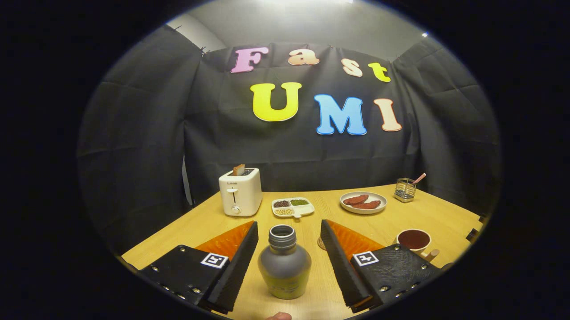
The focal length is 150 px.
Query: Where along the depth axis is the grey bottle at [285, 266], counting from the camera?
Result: I'd estimate 11 cm.
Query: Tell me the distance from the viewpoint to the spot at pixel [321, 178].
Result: I'd say 82 cm.
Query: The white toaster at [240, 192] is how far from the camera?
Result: 45 cm from the camera.
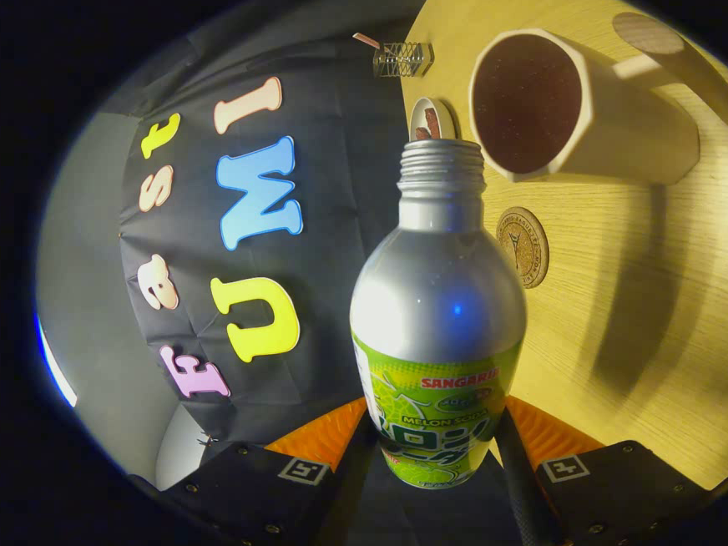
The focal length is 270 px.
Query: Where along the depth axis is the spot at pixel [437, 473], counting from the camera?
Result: I'd estimate 10 cm.
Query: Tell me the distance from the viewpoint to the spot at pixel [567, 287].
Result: I'd say 20 cm.
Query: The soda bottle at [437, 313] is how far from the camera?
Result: 7 cm from the camera.
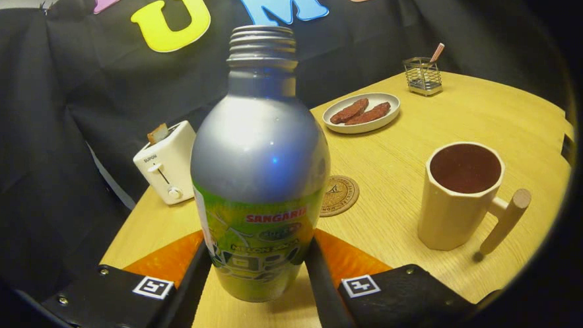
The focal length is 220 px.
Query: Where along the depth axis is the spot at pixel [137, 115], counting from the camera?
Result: I'd estimate 65 cm.
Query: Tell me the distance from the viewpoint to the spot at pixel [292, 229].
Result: I'd say 9 cm.
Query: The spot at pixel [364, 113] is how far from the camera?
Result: 51 cm from the camera.
